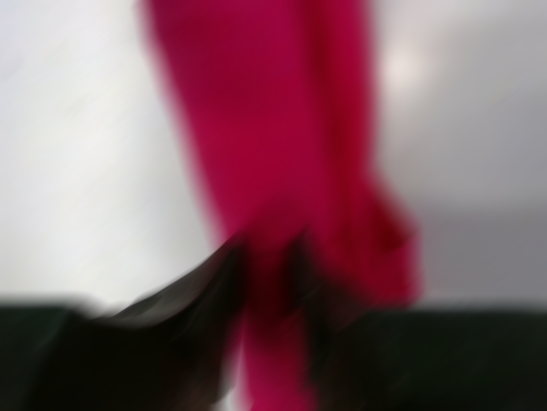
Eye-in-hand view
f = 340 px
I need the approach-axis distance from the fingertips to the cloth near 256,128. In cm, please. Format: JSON {"answer_cm": 2.0}
